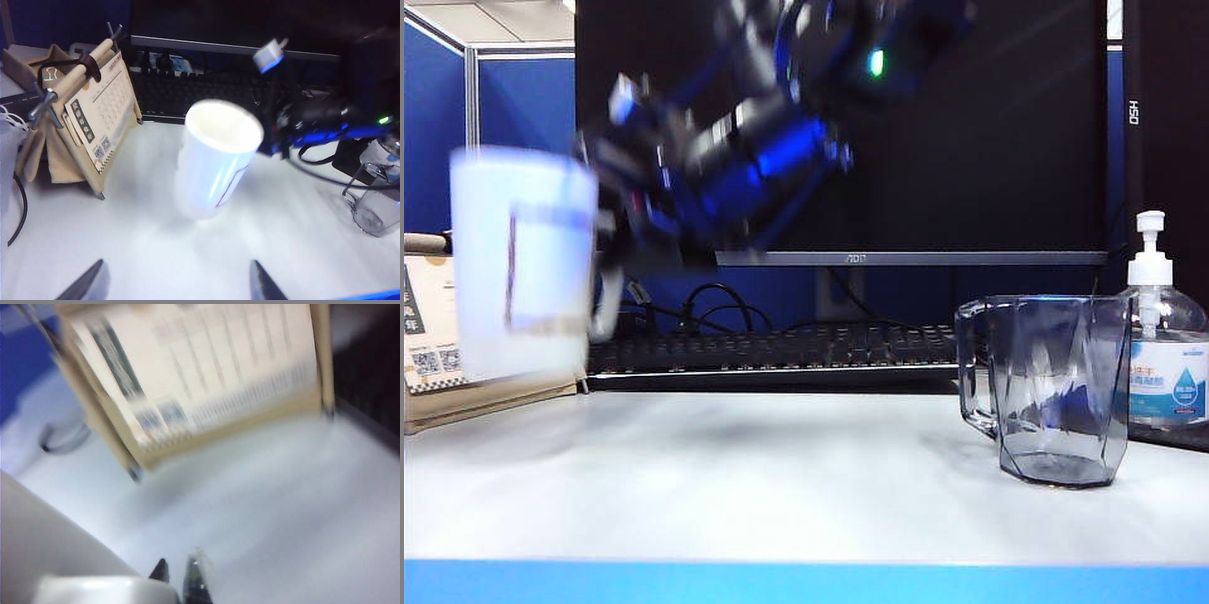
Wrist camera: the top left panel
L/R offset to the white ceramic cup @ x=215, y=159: Right by 0.7 in.
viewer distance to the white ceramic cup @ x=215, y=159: 10.6 in.
